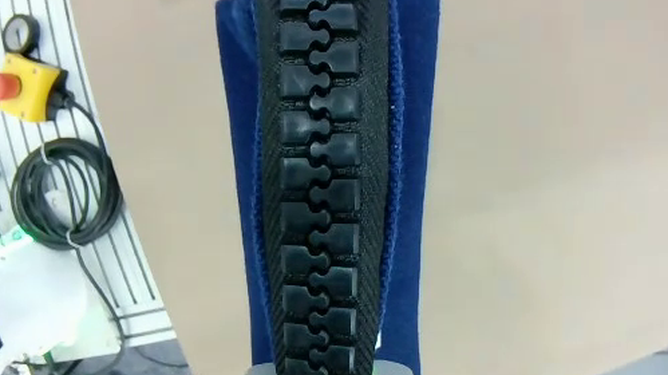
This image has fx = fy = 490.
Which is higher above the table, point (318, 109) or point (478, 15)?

point (318, 109)

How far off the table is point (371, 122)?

34.5 centimetres

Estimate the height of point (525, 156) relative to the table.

0.0 centimetres

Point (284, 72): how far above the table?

34.7 centimetres

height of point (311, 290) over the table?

34.8 centimetres

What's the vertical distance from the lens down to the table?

42.1 centimetres

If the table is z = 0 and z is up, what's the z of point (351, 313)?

34.7 centimetres

